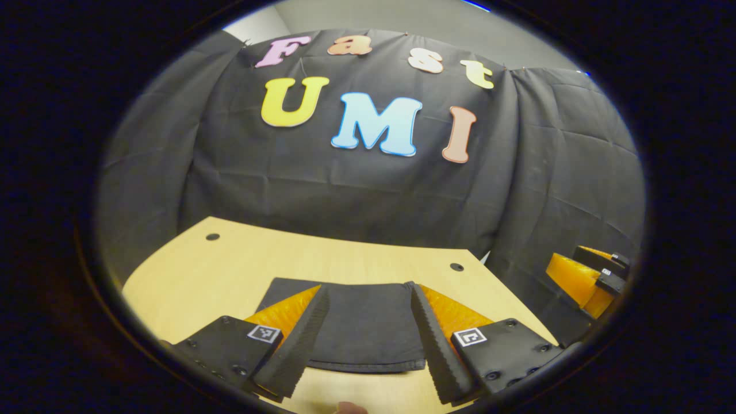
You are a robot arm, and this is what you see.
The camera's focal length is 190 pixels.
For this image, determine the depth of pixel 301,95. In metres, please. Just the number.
0.67
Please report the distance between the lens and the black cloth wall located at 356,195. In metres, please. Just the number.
0.79
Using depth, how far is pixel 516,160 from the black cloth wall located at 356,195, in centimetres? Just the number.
104
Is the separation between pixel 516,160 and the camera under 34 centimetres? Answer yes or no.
no
